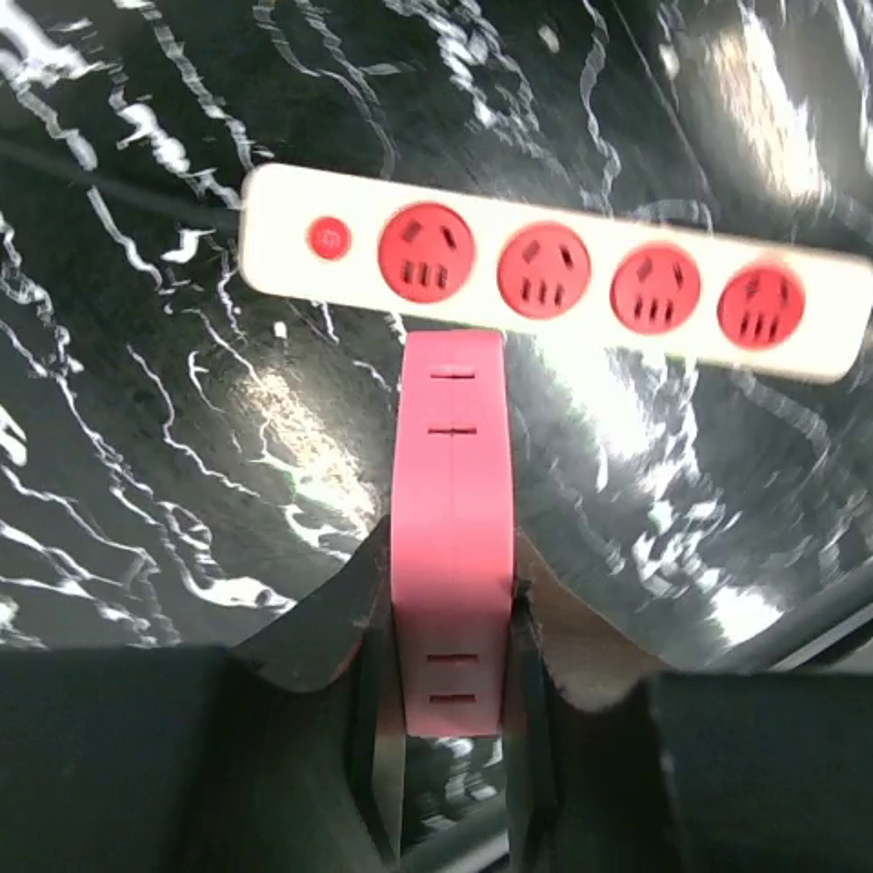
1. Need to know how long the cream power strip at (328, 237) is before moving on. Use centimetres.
24.8 centimetres
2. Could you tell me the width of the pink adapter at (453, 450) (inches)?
0.7 inches
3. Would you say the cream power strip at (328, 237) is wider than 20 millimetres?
yes
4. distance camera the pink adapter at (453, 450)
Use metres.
0.112 metres
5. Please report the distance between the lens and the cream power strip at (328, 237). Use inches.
10.0 inches
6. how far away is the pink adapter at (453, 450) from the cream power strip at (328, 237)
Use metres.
0.168 metres
